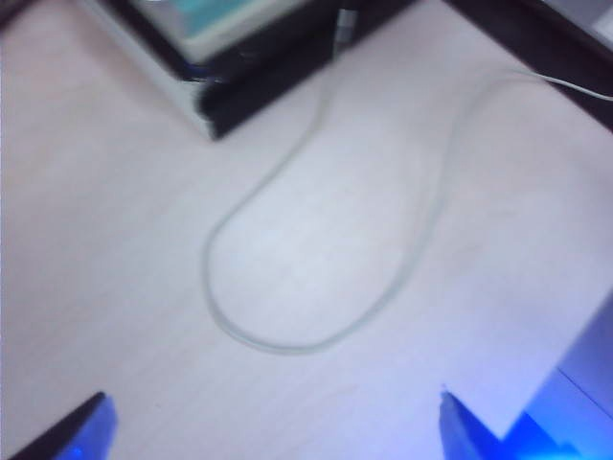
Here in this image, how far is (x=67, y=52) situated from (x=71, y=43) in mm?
10

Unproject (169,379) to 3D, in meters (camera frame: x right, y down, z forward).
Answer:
(-0.101, 0.103, 0.304)

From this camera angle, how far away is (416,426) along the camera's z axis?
1.005ft

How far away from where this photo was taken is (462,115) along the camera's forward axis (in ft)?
1.332

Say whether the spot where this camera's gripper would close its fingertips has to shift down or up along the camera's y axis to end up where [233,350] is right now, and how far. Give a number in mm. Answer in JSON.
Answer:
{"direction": "down", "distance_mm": 48}

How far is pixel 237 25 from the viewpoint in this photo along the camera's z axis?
34.0 centimetres

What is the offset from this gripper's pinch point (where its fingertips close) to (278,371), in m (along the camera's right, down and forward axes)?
(-0.017, 0.062, 0.217)

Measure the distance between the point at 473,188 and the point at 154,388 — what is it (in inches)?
11.75

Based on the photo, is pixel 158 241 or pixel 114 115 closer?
pixel 158 241

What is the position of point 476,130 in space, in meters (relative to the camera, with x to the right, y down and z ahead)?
(0.149, -0.092, 0.401)

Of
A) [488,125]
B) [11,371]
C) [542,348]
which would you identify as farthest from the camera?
[488,125]

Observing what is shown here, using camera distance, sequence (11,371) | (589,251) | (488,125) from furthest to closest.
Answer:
(488,125) > (589,251) > (11,371)

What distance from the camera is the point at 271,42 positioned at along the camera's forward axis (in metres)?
0.360

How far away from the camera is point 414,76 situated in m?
0.418

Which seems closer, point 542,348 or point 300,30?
point 542,348

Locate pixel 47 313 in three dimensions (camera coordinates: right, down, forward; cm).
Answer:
(-19.1, 5.9, 31.3)

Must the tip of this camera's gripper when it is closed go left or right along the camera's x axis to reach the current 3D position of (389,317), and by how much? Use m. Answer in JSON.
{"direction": "right", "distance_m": 0.066}

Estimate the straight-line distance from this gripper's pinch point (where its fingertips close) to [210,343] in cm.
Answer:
23.4

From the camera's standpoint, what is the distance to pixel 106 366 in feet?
0.997

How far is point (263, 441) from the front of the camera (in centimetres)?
29.5

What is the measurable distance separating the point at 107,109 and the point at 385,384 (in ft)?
1.054

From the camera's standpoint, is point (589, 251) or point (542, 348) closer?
point (542, 348)

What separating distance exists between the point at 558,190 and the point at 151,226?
34.8cm

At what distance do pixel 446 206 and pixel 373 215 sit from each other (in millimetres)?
65

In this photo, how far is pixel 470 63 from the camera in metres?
0.429

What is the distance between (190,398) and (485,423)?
208 mm

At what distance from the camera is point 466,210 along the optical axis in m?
0.371
